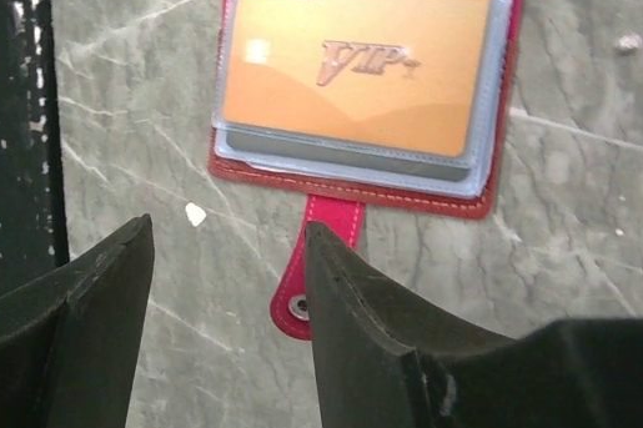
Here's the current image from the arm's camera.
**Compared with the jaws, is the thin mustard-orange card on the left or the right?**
right

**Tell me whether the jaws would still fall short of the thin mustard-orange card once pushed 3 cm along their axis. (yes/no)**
yes

